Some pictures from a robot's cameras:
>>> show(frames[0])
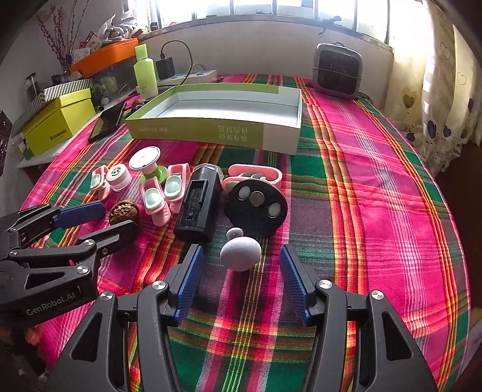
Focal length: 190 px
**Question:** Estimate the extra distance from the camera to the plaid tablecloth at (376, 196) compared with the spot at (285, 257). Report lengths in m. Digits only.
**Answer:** 0.048

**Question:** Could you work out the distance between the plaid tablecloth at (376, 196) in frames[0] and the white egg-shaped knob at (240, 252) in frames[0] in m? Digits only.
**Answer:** 0.153

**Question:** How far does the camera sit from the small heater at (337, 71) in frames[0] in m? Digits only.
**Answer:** 0.296

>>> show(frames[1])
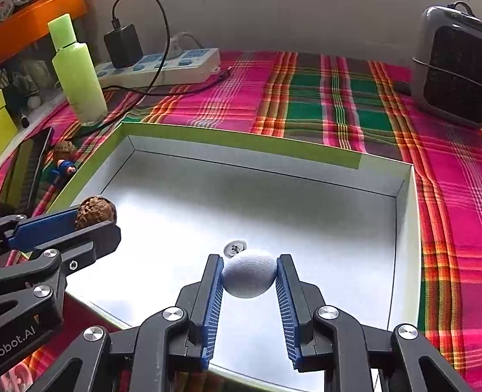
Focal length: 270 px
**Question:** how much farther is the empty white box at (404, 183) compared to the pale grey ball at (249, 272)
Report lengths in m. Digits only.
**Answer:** 0.052

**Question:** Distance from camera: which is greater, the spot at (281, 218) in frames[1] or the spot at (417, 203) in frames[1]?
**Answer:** spot at (281, 218) in frames[1]

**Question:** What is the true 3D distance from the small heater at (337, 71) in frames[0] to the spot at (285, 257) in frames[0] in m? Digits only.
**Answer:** 0.425

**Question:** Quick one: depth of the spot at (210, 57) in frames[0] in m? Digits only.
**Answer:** 0.503

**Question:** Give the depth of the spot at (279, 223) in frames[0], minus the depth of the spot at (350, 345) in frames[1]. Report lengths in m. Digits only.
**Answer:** 0.066

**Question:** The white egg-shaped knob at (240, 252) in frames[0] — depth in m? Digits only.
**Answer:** 0.107

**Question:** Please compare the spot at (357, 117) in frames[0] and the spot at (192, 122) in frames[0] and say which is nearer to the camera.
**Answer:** spot at (192, 122) in frames[0]

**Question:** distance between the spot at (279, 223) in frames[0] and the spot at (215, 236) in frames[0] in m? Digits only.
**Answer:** 0.049

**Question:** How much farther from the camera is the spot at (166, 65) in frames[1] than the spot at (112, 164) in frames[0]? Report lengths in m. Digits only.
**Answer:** 0.125

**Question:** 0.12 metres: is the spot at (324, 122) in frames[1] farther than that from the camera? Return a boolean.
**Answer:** True

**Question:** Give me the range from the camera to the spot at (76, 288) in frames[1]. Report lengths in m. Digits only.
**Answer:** 0.157

